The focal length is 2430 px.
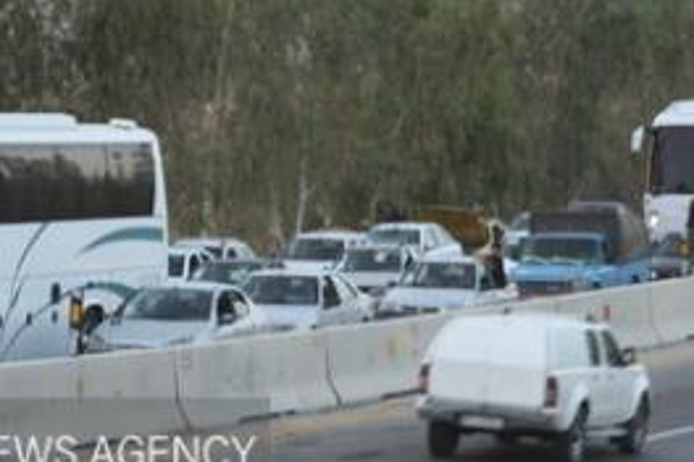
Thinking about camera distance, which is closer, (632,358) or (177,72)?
(632,358)

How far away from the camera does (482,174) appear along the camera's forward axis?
2974 inches

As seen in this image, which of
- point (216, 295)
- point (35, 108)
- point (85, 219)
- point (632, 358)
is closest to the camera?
point (632, 358)

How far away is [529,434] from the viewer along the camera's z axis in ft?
79.5

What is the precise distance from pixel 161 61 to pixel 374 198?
13707 millimetres

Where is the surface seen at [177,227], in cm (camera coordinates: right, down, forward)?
(-485, -12, 7007)

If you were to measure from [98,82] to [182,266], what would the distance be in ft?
55.4

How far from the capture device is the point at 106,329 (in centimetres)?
3134

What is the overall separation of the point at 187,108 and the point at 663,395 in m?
35.2

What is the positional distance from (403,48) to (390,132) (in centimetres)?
278

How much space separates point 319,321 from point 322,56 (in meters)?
36.5

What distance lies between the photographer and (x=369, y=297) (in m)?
41.9

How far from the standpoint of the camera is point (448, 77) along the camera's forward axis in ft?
244

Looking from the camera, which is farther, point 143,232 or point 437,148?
point 437,148

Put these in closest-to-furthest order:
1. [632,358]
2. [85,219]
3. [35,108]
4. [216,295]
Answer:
[632,358]
[216,295]
[85,219]
[35,108]

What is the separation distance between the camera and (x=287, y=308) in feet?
115

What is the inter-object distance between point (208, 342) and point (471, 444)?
375 cm

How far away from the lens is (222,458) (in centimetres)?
2460

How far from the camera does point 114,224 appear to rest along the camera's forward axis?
3827 centimetres

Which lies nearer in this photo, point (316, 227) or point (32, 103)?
point (32, 103)

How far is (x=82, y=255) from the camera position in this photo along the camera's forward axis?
3699 cm

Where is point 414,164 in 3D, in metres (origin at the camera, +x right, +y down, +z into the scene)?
(2.05, -2.05, 74.42)

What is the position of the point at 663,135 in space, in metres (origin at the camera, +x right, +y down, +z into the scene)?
(8.56, -2.59, 65.30)
